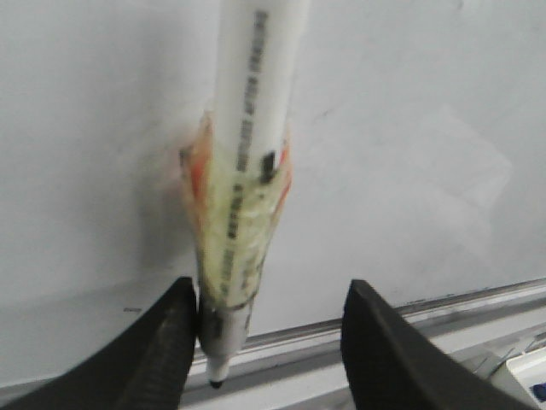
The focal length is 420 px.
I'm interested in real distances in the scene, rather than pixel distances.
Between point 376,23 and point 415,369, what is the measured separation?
71mm

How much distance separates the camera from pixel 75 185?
0.089 meters

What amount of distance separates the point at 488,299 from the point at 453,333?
0.026 m

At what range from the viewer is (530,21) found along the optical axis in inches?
4.57

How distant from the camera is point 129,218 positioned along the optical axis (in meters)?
0.099

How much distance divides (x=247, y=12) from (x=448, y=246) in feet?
0.443

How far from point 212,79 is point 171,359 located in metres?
0.058

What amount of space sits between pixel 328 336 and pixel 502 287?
116mm

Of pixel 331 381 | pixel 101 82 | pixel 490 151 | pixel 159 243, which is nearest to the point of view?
pixel 101 82

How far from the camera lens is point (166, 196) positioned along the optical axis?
10.0cm

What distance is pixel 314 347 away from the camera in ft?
0.556

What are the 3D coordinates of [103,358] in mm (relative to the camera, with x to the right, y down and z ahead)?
(-29, 30, 74)

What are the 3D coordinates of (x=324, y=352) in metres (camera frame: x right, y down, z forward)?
(0.021, 0.068, 0.176)

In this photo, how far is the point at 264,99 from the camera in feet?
0.260

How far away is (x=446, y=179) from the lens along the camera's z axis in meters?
0.142

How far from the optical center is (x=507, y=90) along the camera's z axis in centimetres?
12.9

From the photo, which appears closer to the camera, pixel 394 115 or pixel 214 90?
pixel 214 90

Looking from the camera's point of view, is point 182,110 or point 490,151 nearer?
point 182,110

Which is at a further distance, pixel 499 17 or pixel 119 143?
pixel 499 17

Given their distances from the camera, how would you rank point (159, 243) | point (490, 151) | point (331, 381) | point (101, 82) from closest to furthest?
point (101, 82) → point (159, 243) → point (490, 151) → point (331, 381)

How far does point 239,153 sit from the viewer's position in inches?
3.31

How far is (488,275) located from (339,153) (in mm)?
139

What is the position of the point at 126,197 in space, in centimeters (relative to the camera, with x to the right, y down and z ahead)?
(-3.3, 0.2, 9.6)
